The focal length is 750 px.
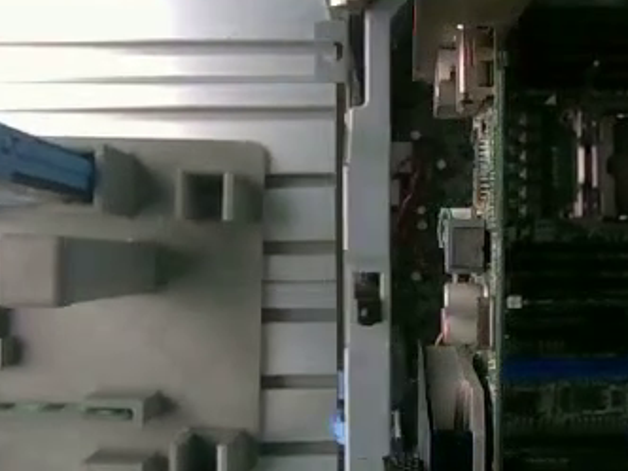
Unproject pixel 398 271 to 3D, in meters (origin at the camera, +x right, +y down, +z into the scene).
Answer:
(0.048, 0.020, 0.420)

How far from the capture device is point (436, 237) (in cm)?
42.0

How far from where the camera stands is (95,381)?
1.503 ft

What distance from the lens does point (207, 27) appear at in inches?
18.18

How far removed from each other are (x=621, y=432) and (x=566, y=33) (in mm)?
233

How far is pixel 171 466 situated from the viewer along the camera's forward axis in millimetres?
412

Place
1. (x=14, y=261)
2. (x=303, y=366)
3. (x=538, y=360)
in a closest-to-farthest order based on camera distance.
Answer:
(x=14, y=261) → (x=538, y=360) → (x=303, y=366)

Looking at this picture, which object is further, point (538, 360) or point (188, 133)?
point (188, 133)

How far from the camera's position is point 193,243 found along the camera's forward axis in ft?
1.493

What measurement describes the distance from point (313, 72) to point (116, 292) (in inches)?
6.70

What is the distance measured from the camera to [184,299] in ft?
1.491

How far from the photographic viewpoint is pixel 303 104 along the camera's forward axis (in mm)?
453

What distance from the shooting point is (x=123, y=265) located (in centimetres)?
40.6

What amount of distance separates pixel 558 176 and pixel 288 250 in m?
0.165

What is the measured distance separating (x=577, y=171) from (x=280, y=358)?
206 mm

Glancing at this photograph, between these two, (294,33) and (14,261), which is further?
(294,33)

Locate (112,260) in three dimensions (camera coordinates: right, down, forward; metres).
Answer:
(-0.099, 0.013, 0.388)

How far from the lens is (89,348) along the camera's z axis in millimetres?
459

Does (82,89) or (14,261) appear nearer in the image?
(14,261)

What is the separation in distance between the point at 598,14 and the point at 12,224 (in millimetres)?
362

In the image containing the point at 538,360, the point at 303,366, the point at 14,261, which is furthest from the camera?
the point at 303,366

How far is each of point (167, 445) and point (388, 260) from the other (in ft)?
0.773

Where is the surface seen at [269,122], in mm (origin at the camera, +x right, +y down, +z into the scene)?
(-25, -67, 455)
